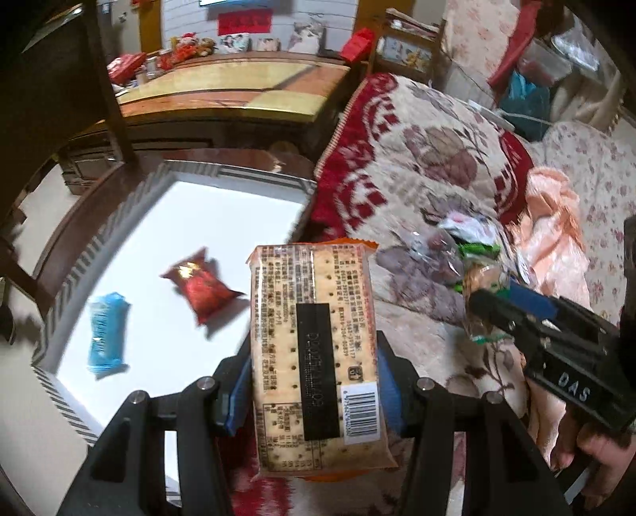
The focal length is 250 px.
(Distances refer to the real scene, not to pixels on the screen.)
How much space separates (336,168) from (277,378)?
35.7 cm

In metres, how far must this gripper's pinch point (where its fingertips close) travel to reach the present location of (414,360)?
0.13

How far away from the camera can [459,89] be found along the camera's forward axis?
35.00 inches

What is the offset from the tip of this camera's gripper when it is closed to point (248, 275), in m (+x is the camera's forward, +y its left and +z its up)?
(0.098, 0.063, 0.033)

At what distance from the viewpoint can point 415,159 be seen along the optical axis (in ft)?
1.35

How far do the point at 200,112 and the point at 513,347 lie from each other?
76.2 cm

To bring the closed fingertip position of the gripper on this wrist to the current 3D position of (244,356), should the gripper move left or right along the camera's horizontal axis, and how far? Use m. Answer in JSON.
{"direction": "left", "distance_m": 0.029}

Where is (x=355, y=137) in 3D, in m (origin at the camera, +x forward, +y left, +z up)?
(0.422, -0.081, 0.269)

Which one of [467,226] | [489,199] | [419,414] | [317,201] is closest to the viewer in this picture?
[419,414]

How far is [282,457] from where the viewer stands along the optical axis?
7.6 centimetres

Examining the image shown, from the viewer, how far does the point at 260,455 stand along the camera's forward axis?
0.08 meters

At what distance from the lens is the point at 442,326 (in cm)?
23.0

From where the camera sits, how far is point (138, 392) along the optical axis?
6.3 cm

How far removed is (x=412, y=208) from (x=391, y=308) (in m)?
0.17

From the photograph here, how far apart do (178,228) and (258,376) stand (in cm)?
23.3

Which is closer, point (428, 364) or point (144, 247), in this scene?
point (428, 364)

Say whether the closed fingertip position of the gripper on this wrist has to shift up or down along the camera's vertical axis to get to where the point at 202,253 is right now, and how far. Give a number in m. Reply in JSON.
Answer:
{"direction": "up", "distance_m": 0.053}

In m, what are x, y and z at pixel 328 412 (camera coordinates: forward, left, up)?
(0.085, -0.005, -0.055)

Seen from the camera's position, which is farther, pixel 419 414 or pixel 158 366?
pixel 158 366

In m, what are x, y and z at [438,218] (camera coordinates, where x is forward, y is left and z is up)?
(0.317, -0.180, 0.080)

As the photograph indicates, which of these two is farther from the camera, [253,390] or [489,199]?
[489,199]

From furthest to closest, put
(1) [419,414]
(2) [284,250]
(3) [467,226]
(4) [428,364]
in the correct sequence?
(3) [467,226], (4) [428,364], (2) [284,250], (1) [419,414]

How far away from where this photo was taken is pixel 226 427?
0.06m

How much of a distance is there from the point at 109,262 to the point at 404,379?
31.5 cm

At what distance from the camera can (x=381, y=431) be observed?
8.3cm

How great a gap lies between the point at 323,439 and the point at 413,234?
27.5cm

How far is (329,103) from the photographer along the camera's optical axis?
0.55 m
